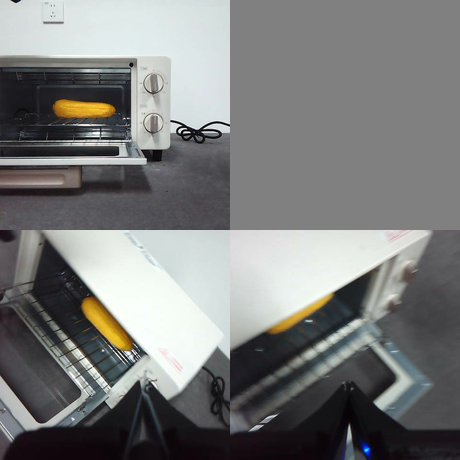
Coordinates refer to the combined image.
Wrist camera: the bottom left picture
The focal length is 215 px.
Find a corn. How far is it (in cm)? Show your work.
Location: (106, 323)
Endpoints: (83, 299), (129, 350)
Size in pixels = √((129 - 83)² + (350 - 299)²) = 69 px
Real size ≈ 13.3 cm
Distance = focal length · real size / size in pixels = 215 · 13.3 / 69 = 41.4 cm
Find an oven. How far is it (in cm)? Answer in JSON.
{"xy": [144, 292], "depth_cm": 37.3}
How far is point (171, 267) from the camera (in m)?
0.770
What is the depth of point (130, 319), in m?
0.316
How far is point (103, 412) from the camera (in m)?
0.439
